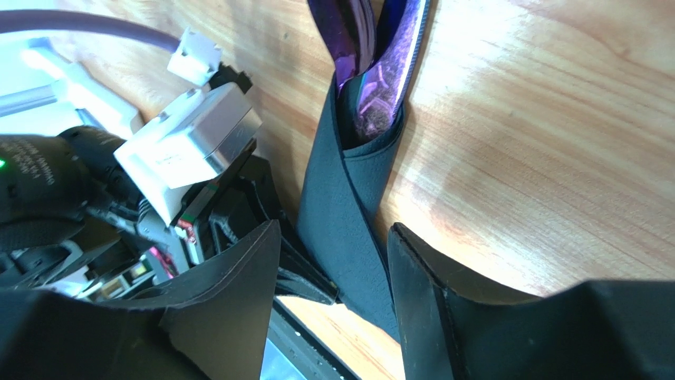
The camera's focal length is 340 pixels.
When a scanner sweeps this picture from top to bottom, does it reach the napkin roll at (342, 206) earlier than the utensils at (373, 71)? no
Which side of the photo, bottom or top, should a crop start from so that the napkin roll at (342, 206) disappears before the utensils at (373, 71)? bottom
